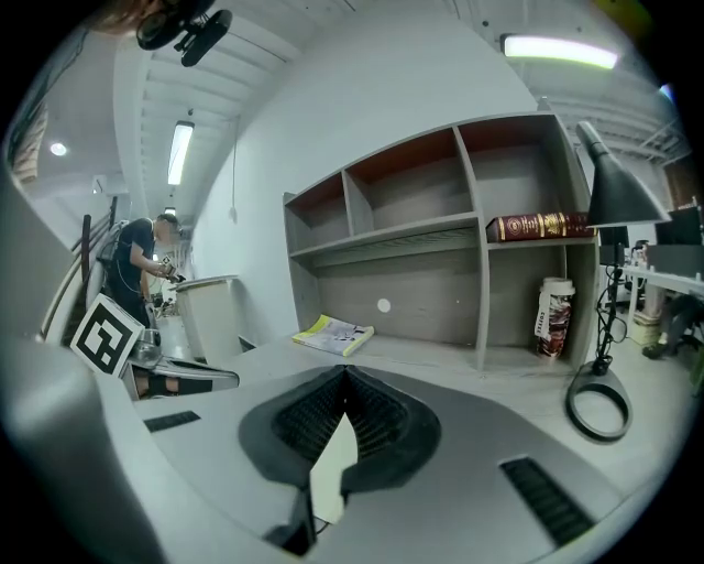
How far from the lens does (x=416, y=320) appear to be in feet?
1.654

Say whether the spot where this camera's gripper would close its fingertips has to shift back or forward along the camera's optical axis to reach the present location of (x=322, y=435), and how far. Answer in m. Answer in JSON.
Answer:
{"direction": "back", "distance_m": 0.030}

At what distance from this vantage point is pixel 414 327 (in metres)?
0.512

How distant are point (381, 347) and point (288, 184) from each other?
884 millimetres

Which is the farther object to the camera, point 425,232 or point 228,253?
point 228,253

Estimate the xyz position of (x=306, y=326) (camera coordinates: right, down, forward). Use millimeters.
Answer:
(-176, 175, 672)

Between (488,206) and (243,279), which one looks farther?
(243,279)

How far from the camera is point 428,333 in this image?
0.483 m

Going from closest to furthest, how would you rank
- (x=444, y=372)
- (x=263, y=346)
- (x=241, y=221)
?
1. (x=444, y=372)
2. (x=263, y=346)
3. (x=241, y=221)

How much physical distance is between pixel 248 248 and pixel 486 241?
1.356 metres

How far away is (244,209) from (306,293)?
3.231 feet

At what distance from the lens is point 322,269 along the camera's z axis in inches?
27.73

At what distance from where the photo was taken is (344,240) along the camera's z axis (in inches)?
17.83

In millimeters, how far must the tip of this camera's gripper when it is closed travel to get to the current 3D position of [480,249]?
357

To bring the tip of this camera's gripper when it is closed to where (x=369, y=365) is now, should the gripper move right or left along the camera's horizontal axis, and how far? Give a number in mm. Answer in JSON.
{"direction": "right", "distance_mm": 61}

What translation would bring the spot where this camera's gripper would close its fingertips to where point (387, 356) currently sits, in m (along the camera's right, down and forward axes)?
(0.118, 0.148, 0.331)

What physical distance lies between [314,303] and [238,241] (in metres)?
1.043

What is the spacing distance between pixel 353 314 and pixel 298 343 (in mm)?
238

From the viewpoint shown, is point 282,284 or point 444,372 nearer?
point 444,372

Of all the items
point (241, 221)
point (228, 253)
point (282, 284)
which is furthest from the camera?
point (228, 253)

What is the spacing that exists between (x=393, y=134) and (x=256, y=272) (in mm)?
1112

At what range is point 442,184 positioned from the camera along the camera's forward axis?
388 millimetres

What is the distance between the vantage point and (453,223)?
0.312 metres

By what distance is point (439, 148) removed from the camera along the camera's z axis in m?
0.319

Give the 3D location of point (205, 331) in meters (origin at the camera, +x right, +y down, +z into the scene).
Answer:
(-0.966, 0.312, 0.893)

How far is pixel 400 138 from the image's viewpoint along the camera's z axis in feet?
1.421

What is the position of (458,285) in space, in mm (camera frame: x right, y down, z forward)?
(305, 3, 412)
